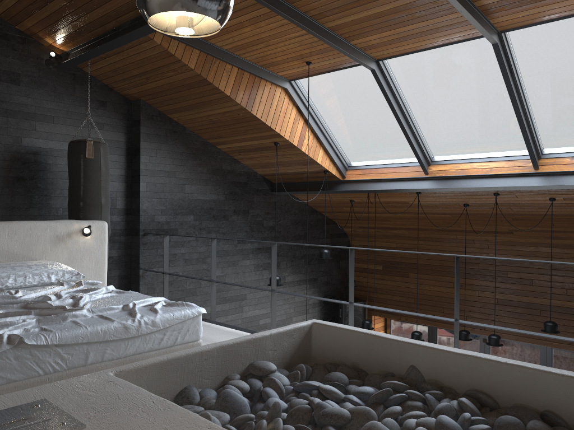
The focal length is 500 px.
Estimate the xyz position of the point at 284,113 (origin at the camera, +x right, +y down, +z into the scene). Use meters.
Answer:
(-0.03, -1.27, 6.31)

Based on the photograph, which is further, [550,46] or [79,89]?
[79,89]

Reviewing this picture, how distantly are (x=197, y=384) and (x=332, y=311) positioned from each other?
287 inches

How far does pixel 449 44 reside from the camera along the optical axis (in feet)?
16.0

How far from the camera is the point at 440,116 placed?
5793 millimetres

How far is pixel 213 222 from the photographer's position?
724 cm

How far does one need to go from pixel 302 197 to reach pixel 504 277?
3.47m

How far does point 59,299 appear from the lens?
122 inches

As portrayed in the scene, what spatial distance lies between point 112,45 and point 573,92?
450cm

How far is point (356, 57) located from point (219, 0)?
4.77m

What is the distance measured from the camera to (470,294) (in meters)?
8.17

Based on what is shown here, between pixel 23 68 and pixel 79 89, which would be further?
pixel 79 89

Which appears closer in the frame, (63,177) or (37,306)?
(37,306)

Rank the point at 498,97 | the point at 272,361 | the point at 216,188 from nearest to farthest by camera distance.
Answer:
the point at 272,361 → the point at 498,97 → the point at 216,188

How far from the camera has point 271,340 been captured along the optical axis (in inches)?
102

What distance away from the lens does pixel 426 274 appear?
871cm

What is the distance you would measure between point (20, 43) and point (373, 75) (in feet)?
12.8

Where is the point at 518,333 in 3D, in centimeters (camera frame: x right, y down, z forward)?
(357, 185, 766)

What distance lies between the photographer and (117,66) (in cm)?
567

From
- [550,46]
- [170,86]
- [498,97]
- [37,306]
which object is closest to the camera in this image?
[37,306]

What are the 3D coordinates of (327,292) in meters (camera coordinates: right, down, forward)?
(0.74, 1.46, 9.24)

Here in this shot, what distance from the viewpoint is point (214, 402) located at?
213 centimetres

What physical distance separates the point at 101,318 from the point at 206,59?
3.52 metres
